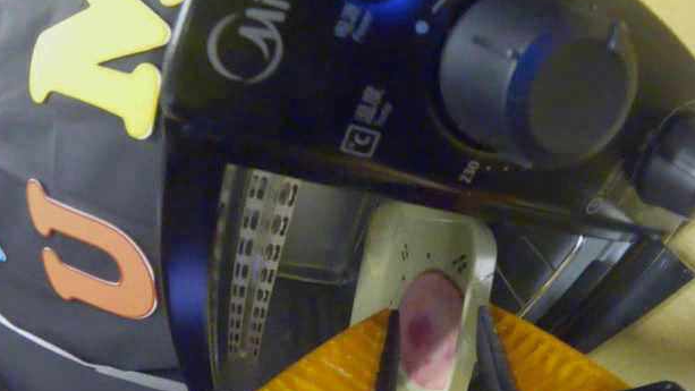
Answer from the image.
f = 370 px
which farther point (x=374, y=346) vs point (x=418, y=169):
point (x=374, y=346)
point (x=147, y=236) distance to camera:
57 centimetres
point (x=364, y=338) ↔ point (x=277, y=203) distance:
10 centimetres
